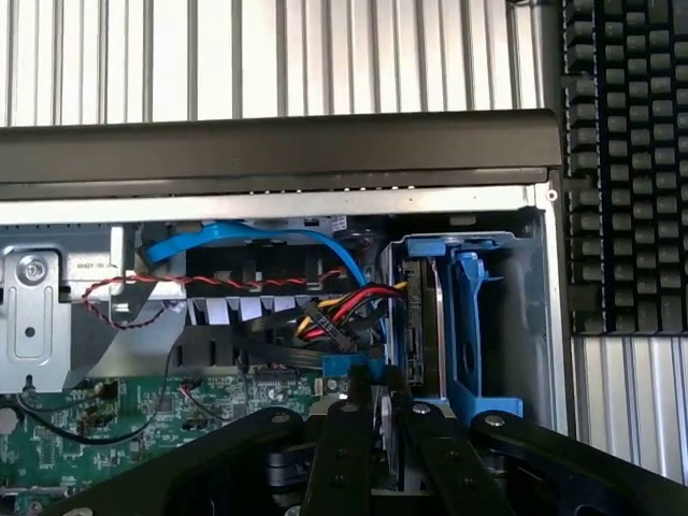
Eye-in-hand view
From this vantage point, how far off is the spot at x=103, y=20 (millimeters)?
about 378 mm

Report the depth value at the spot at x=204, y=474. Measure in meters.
about 0.083 m

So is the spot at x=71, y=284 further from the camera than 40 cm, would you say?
nope

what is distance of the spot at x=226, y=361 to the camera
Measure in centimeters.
about 25.8 cm

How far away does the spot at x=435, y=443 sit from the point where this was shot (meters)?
about 0.090 m

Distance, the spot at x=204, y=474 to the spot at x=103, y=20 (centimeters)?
about 43.7 cm

